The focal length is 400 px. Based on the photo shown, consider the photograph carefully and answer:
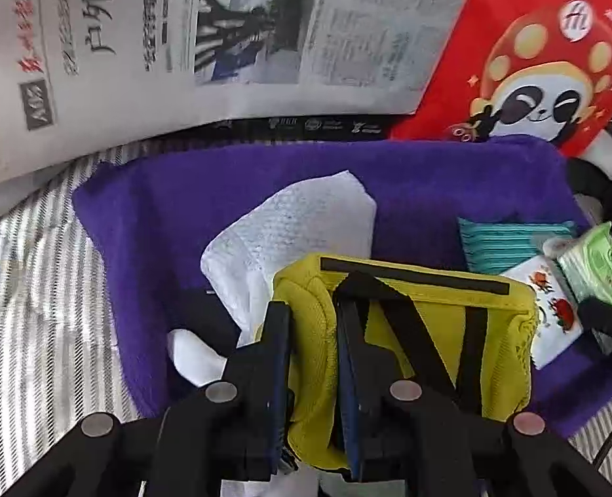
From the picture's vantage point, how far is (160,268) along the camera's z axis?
0.623ft

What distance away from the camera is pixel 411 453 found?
6.5 cm

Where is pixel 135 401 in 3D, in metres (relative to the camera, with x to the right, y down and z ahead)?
(-0.067, 0.062, 0.142)

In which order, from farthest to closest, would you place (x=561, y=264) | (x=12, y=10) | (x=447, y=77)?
1. (x=447, y=77)
2. (x=561, y=264)
3. (x=12, y=10)

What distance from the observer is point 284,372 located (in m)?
0.09

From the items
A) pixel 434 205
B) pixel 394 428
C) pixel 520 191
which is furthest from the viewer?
pixel 520 191

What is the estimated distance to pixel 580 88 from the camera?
0.26 meters

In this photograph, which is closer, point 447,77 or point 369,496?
point 369,496

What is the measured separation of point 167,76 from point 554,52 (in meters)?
0.26

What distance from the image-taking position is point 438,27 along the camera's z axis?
20.9 cm

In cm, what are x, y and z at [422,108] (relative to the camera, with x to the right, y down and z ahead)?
(8.4, -9.9, 26.7)

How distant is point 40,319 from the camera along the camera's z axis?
18.1 cm

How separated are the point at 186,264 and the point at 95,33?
12.5cm

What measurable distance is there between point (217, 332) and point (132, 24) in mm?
156

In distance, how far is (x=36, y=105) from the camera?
0.13 metres

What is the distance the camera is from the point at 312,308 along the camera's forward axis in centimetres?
11.2

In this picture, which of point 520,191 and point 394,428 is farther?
point 520,191

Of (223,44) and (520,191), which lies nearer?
(223,44)

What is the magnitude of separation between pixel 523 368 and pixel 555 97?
0.813 ft

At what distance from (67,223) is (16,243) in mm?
37

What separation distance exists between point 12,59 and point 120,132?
66 millimetres

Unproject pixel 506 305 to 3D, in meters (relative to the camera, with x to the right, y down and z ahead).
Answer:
(0.073, 0.022, 0.134)

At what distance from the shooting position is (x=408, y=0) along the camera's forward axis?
19.0 centimetres
